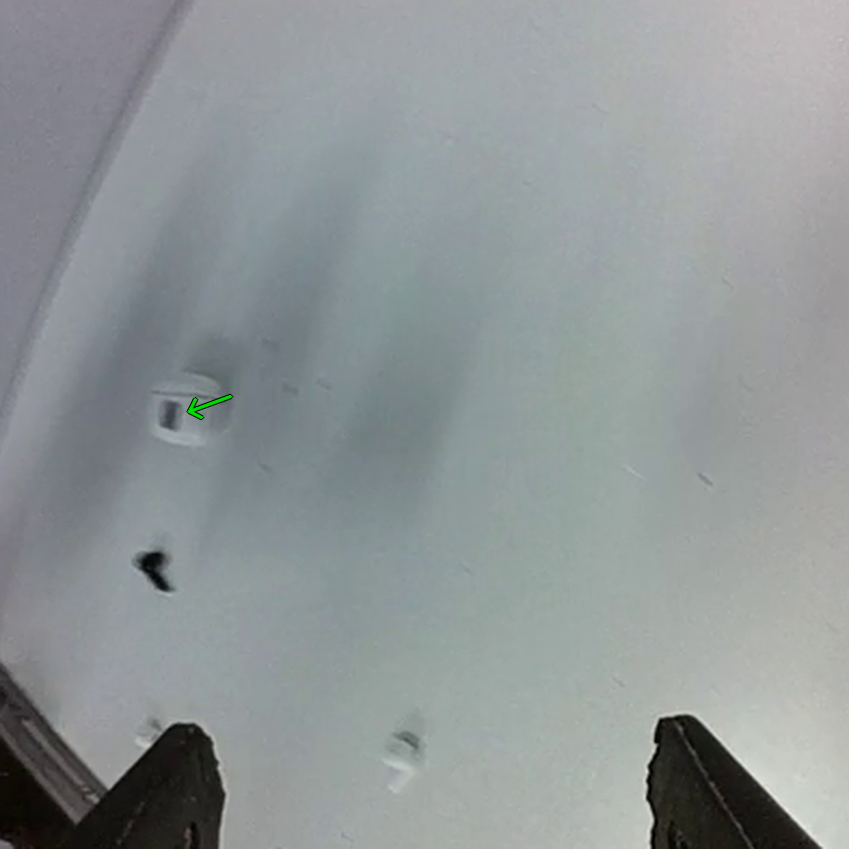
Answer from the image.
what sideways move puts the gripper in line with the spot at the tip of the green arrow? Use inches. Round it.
6 left
